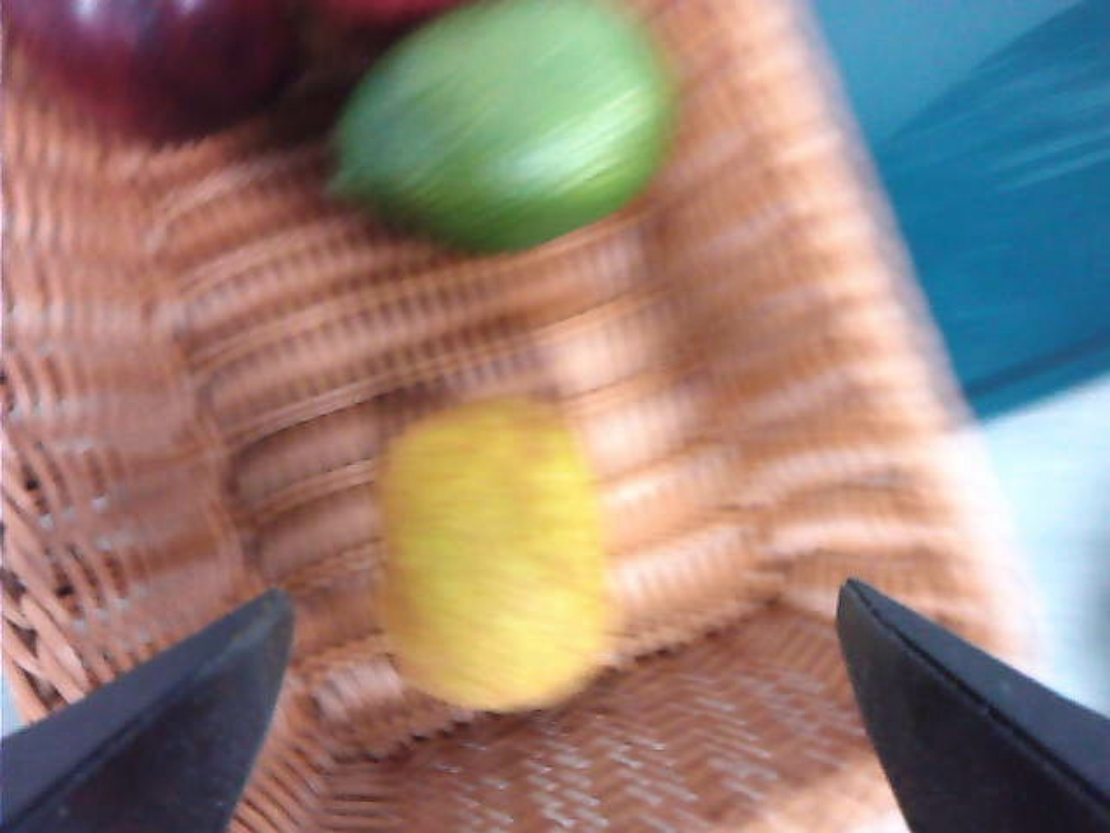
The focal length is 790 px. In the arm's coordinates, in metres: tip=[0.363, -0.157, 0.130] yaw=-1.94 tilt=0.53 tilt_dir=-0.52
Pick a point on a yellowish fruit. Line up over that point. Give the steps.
Yellowish fruit: pixel (495, 556)
Going straight down, the gripper lands at: (552, 589)
Offset right in the image ~ -0.013 m
Offset up in the image ~ 0.008 m
Image right, in the arm's axes = (cos(yaw), sin(yaw)) = (cos(-1.94), sin(-1.94)) = (-0.361, -0.933)
Image up, in the arm's axes = (-sin(yaw), cos(yaw)) = (0.933, -0.361)
Move = offset right * image right + offset up * image up = -0.013 * (-0.361, -0.933) + 0.008 * (0.933, -0.361) = (0.012, 0.009) m
Target = tip + move = (0.363, -0.157) + (0.012, 0.009) = (0.375, -0.148) m
Distance to move = sqrt(0.012**2 + 0.009**2) = 0.015 m
Lined up before moving (within 0.02 m)? 0.015 < 0.02, so yes
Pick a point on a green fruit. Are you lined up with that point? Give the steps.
Green fruit: pixel (505, 122)
Going straight down, the gripper lands at: (552, 589)
Offset right in the image ~ -0.012 m
Offset up in the image ~ 0.105 m
Image right, in the arm's axes = (cos(yaw), sin(yaw)) = (cos(-1.94), sin(-1.94)) = (-0.361, -0.933)
Image up, in the arm's axes = (-sin(yaw), cos(yaw)) = (0.933, -0.361)
Move = offset right * image right + offset up * image up = -0.012 * (-0.361, -0.933) + 0.105 * (0.933, -0.361) = (0.102, -0.027) m
Target = tip + move = (0.363, -0.157) + (0.102, -0.027) = (0.465, -0.184) m
Distance to move = sqrt(0.102**2 + (-0.027)**2) = 0.106 m
Lined up (within 0.02 m)? 0.106 >= 0.02, so no
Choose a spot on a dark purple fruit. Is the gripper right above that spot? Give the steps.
Dark purple fruit: pixel (158, 59)
Going straight down, the gripper lands at: (552, 589)
Offset right in the image ~ -0.087 m
Offset up in the image ~ 0.114 m
Image right, in the arm's axes = (cos(yaw), sin(yaw)) = (cos(-1.94), sin(-1.94)) = (-0.361, -0.933)
Image up, in the arm's axes = (-sin(yaw), cos(yaw)) = (0.933, -0.361)
Move = offset right * image right + offset up * image up = -0.087 * (-0.361, -0.933) + 0.114 * (0.933, -0.361) = (0.138, 0.040) m
Target = tip + move = (0.363, -0.157) + (0.138, 0.040) = (0.501, -0.117) m
Distance to move = sqrt(0.138**2 + 0.040**2) = 0.144 m
Lined up (within 0.02 m)? 0.144 >= 0.02, so no
